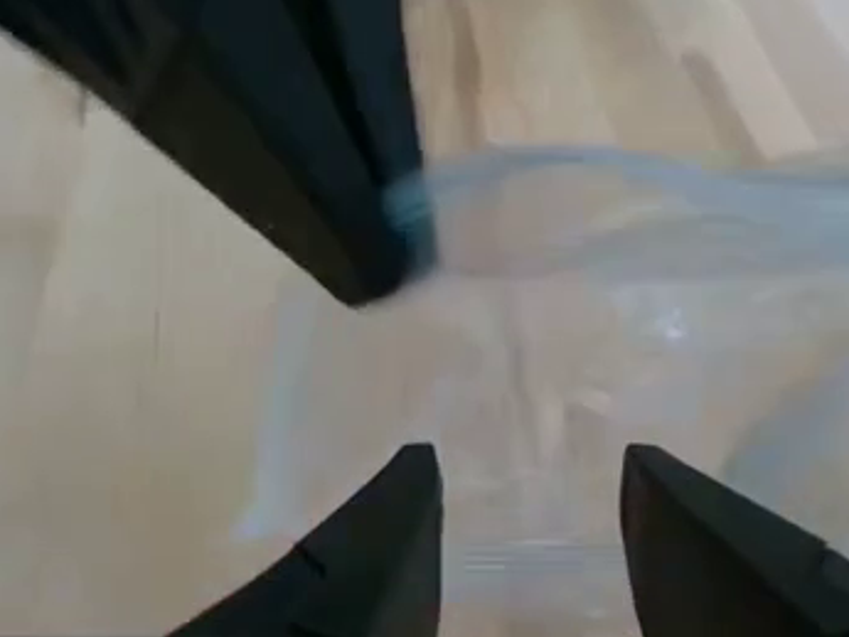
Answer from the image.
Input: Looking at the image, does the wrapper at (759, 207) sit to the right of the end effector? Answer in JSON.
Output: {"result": true}
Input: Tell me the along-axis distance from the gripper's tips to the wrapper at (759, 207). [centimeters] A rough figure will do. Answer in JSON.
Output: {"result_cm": 19}
